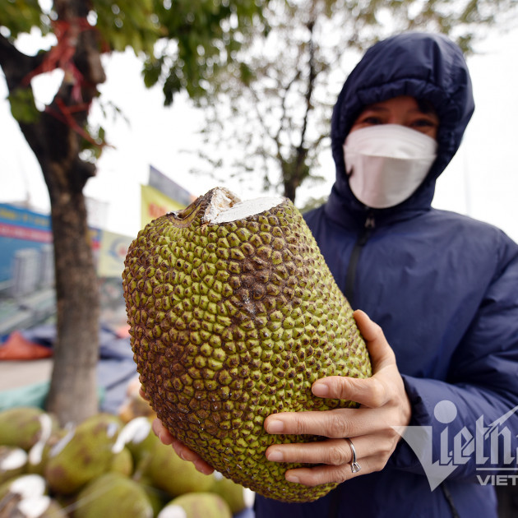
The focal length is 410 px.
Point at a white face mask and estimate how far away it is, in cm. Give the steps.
Location: (387, 163)
Edges: (349, 181), (436, 141)
Size in pixels = √((436 - 349)² + (181 - 141)²) = 96 px
Actual size ≈ 15.8 cm
Depth = focal length · actual size / size in pixels = 410 · 15.8 / 96 = 67.5 cm
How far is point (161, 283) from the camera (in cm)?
45.0
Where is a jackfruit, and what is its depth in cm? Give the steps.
Location: (238, 330)
Edges: (209, 192), (275, 498)
Size in pixels = √((275 - 209)² + (498 - 192)²) = 313 px
Actual size ≈ 33.8 cm
Depth = focal length · actual size / size in pixels = 410 · 33.8 / 313 = 44.3 cm
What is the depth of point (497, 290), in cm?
57.8
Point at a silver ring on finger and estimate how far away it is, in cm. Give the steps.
Location: (353, 460)
Edges: (348, 437), (357, 472)
Size in pixels = √((357 - 348)² + (472 - 437)²) = 36 px
Actual size ≈ 3.8 cm
Depth = focal length · actual size / size in pixels = 410 · 3.8 / 36 = 43.3 cm
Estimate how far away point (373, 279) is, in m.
0.615
